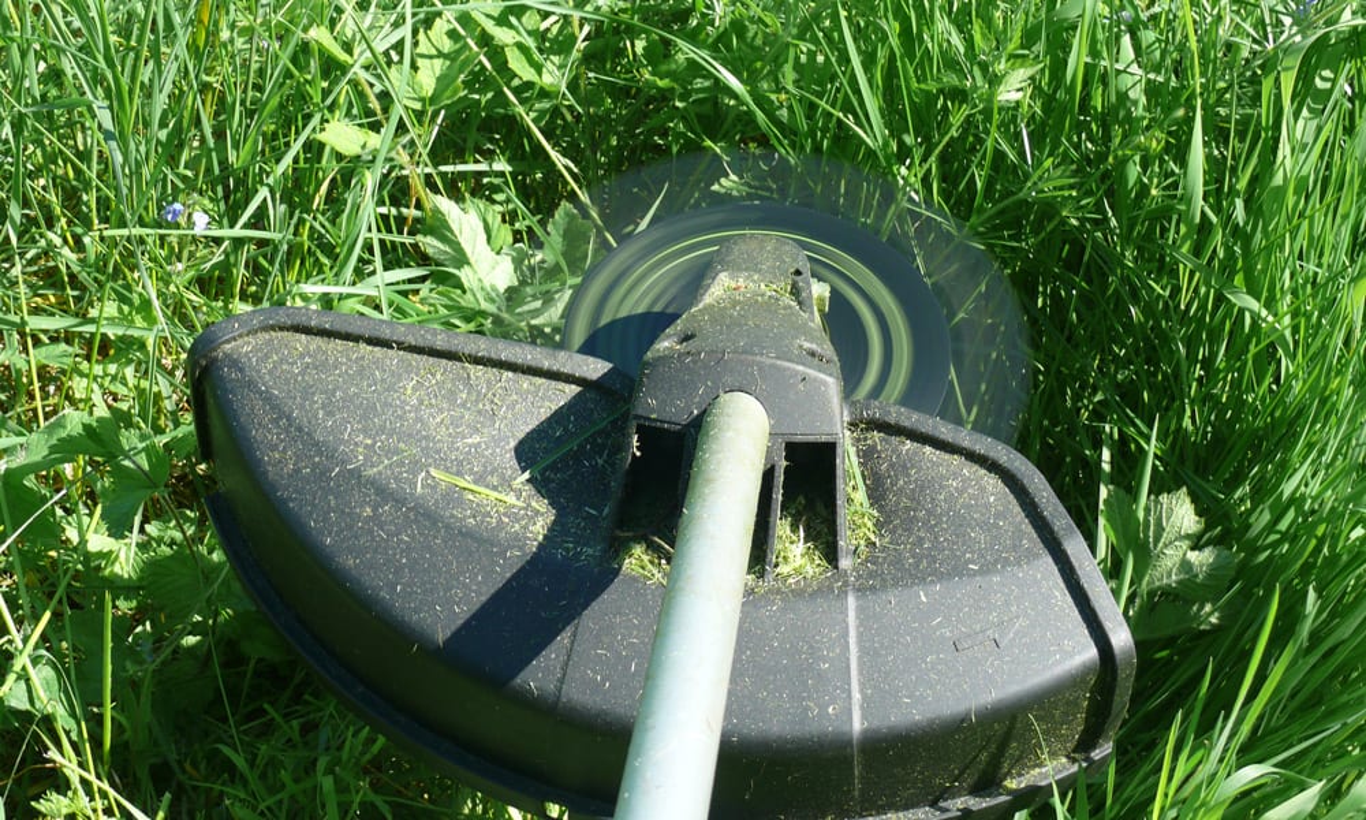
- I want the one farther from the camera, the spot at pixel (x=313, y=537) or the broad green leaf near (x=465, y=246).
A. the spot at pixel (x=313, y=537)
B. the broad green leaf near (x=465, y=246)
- B. the broad green leaf near (x=465, y=246)
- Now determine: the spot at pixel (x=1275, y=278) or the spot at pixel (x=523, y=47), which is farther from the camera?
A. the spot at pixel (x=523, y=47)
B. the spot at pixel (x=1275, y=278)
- A. the spot at pixel (x=523, y=47)
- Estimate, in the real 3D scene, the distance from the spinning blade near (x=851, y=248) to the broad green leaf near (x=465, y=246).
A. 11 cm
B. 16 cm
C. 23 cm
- C. 23 cm
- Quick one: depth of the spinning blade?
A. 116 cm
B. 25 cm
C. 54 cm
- A. 116 cm
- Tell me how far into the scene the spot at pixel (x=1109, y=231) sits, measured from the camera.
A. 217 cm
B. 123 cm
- B. 123 cm
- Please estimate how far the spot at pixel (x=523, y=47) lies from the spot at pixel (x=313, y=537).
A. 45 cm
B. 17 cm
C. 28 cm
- A. 45 cm
